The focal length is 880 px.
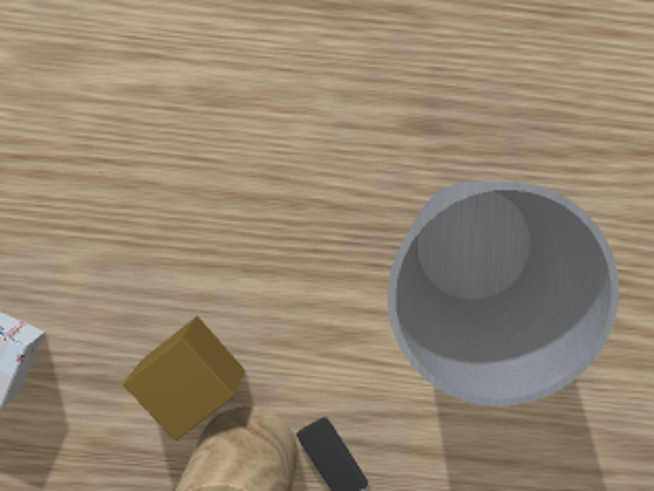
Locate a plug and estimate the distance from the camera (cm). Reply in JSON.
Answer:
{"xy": [335, 464], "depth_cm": 44.0}

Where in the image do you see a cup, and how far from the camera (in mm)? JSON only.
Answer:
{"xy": [502, 293], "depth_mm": 419}

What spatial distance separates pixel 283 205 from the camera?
16.65 inches

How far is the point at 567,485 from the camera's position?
444 millimetres

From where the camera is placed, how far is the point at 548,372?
0.336m

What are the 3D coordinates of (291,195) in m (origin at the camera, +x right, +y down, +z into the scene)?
(-0.016, -0.024, 0.422)

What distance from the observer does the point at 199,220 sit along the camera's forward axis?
427 millimetres

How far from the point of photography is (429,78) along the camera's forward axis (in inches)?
16.05

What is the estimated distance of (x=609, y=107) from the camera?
40.6 cm

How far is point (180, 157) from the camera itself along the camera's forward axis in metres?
0.421

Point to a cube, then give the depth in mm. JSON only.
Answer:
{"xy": [184, 379], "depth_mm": 404}

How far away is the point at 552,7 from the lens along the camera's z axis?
1.307 feet
